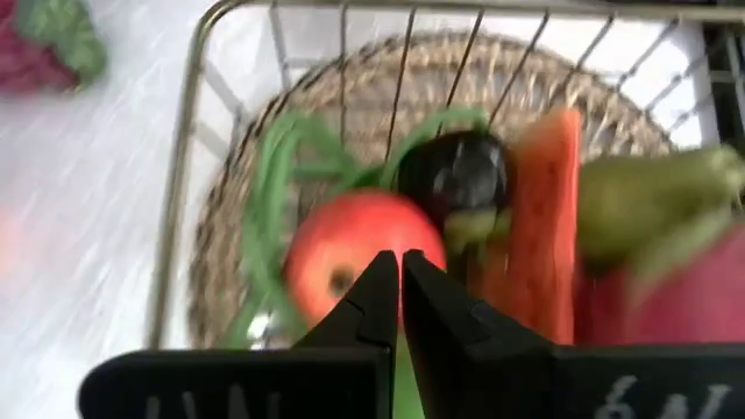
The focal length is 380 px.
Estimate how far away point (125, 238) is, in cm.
23.5
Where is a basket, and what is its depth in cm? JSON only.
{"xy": [417, 73], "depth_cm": 27.1}
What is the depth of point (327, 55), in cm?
27.8
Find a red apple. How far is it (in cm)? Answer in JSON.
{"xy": [370, 221], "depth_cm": 15.1}
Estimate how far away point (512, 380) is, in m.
0.042
